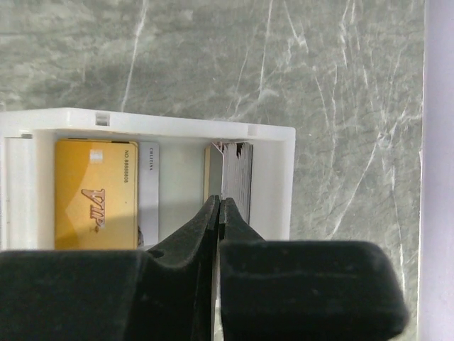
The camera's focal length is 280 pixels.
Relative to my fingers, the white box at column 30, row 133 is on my left.
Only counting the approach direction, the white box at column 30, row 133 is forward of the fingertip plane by 4 cm.
